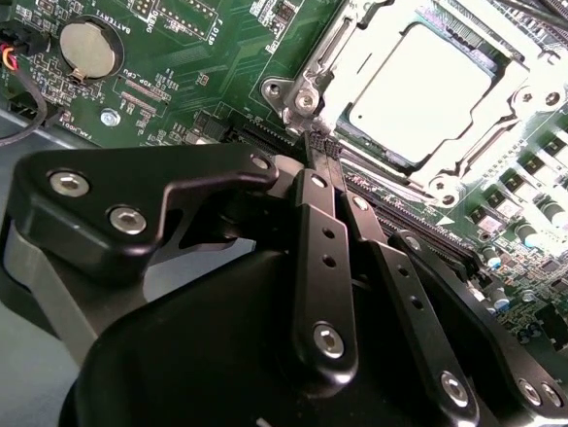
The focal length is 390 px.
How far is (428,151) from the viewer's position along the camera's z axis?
15.7 centimetres

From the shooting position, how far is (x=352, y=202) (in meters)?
0.129

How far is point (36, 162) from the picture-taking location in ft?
0.242

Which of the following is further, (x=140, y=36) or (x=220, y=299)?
(x=140, y=36)

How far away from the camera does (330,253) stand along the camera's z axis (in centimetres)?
9.1

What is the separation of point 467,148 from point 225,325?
0.430 feet

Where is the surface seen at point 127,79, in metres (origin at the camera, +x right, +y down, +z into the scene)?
(-0.062, -0.053, 0.152)

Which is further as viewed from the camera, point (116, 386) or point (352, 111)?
point (352, 111)

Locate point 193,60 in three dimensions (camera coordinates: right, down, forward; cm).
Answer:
(-3.5, -5.8, 14.7)

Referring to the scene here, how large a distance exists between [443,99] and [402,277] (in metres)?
0.081

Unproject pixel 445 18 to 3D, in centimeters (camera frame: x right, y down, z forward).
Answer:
(5.6, -6.8, 13.3)

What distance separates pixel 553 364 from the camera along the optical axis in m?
0.210

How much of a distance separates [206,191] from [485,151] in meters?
0.121

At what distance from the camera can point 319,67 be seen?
0.461 ft

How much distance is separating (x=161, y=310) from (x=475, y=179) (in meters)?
0.153

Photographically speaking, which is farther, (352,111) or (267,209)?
(352,111)

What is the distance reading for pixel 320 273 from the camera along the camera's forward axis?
8.3cm

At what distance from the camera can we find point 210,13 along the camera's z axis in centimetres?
13.7

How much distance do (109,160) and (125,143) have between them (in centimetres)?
9.0

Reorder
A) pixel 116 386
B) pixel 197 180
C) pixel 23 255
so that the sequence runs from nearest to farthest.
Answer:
1. pixel 116 386
2. pixel 23 255
3. pixel 197 180

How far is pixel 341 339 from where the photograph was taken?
70 millimetres

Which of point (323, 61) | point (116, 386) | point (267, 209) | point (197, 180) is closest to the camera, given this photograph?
point (116, 386)

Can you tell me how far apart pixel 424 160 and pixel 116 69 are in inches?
5.05
